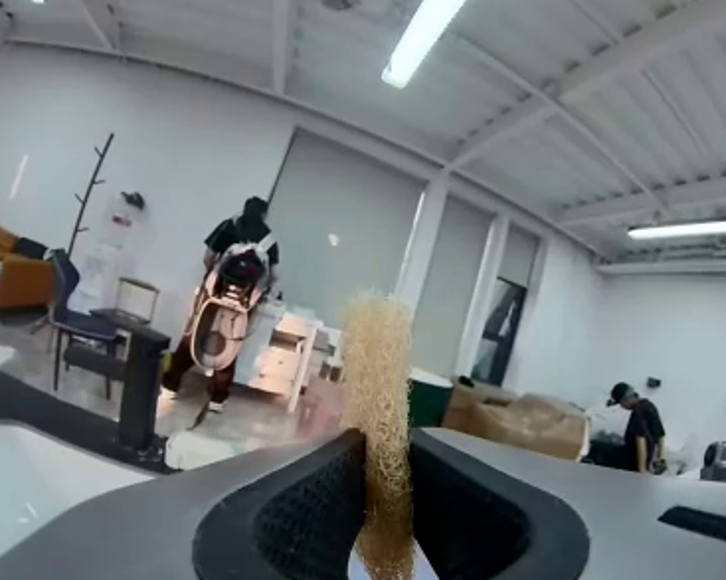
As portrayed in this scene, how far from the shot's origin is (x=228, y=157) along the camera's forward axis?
8.879ft

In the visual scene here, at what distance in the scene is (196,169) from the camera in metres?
2.613

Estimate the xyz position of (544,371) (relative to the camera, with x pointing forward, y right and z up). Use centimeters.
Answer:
(366.5, 249.2, -113.6)

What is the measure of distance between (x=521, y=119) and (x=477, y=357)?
282.7 centimetres

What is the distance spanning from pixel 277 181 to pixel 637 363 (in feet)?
16.691

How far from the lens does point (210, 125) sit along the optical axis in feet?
8.602

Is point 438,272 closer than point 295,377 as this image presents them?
No

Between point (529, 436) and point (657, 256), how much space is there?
11.423ft

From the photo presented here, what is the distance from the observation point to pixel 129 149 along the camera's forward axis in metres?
2.388

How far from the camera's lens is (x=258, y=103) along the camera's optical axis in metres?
2.749

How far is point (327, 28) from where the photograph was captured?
1858 millimetres

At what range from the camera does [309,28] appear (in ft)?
6.231

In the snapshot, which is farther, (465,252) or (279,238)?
(465,252)

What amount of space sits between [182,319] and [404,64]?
279.0 centimetres

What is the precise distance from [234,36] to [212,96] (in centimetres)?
68.0

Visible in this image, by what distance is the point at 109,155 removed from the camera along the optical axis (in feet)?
7.636

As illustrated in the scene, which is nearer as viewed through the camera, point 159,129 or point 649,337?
point 159,129

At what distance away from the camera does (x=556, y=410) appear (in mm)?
2064

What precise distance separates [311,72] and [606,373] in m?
5.320

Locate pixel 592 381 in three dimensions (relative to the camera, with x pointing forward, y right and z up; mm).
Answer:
(3706, 3408, -1390)

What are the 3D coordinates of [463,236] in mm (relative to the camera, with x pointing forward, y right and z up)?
(3470, 1215, 646)
